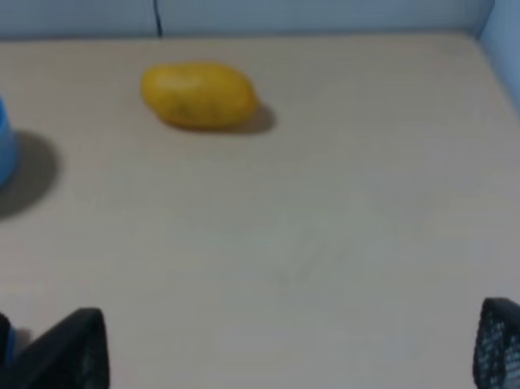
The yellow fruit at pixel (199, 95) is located 0.419 m from the end effector's fingertips.
